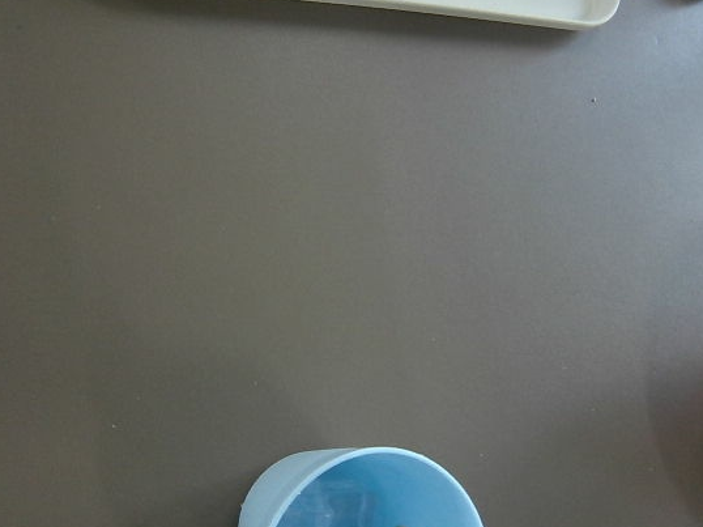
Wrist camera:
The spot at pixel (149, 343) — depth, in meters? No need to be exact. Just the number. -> 0.25
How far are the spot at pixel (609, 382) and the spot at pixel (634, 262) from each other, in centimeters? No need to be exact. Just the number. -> 7
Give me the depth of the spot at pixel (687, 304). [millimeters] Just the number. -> 353
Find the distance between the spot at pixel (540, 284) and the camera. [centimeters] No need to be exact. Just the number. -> 32
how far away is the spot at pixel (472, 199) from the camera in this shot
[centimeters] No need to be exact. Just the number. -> 31
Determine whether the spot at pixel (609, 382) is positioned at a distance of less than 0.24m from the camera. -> No.
